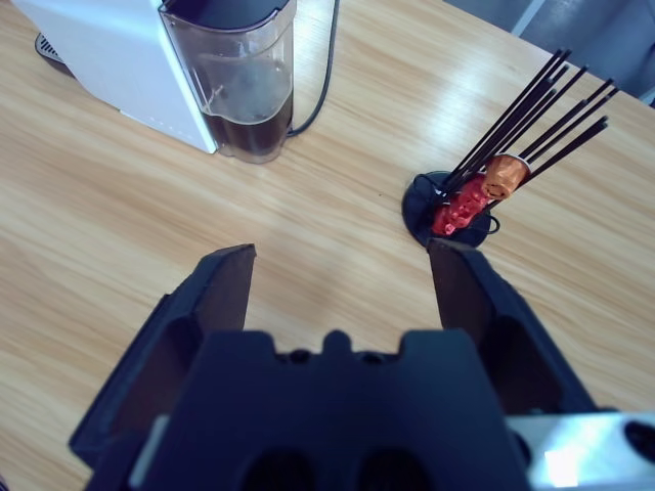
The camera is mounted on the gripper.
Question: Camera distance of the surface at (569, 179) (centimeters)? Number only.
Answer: 42.2

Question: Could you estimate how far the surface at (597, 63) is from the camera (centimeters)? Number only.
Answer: 158.1

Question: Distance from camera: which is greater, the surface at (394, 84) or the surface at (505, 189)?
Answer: surface at (394, 84)

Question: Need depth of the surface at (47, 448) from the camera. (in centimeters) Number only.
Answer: 26.8

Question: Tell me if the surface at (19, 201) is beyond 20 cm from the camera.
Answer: yep

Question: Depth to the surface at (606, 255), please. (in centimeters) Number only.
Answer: 39.7

